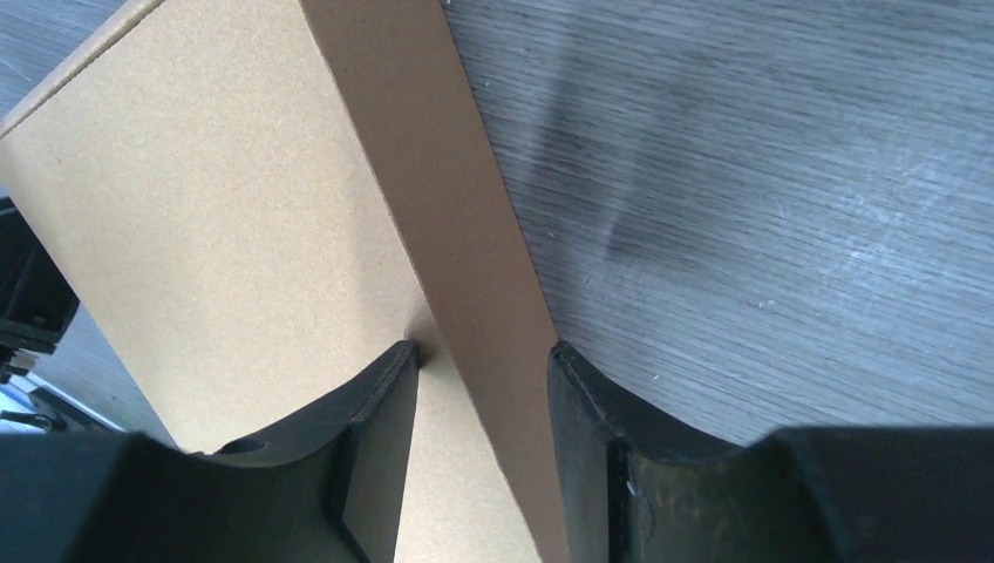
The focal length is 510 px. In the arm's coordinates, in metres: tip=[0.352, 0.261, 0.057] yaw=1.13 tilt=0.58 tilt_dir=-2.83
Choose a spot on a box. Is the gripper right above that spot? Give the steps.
Box: at (250, 175)
Where the gripper would land: (480, 349)
Error right in the picture ≈ -0.066 m
Error up in the picture ≈ 0.048 m
Picture right, in the arm's axes = (cos(yaw), sin(yaw)) = (cos(1.13), sin(1.13)) = (0.427, 0.904)
Picture up, in the arm's axes = (-sin(yaw), cos(yaw)) = (-0.904, 0.427)
Move = error right × picture right + error up × picture up = -0.066 × (0.427, 0.904) + 0.048 × (-0.904, 0.427) = (-0.072, -0.039) m
Target = tip + move = (0.352, 0.261) + (-0.072, -0.039) = (0.280, 0.222) m
Distance to move = √((-0.072)² + (-0.039)²) = 0.082 m
Lined up (within 0.02 m)? 0.082 ≥ 0.02, so no
